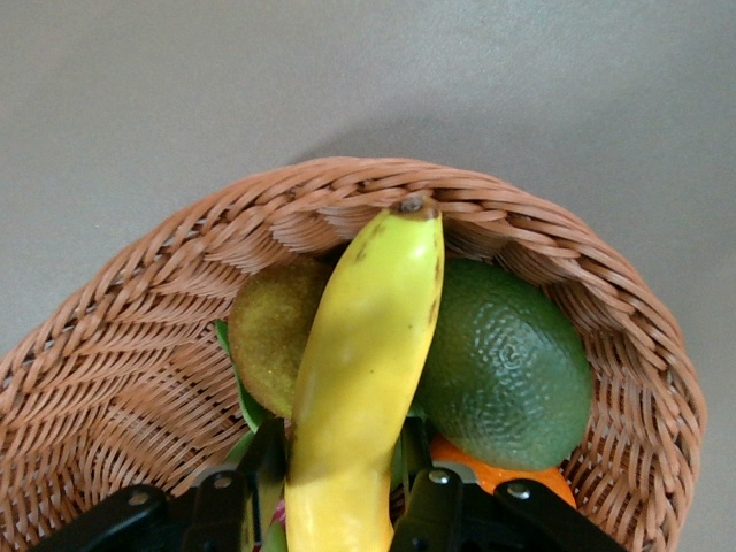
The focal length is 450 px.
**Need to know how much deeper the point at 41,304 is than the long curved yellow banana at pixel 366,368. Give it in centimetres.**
10.0 cm

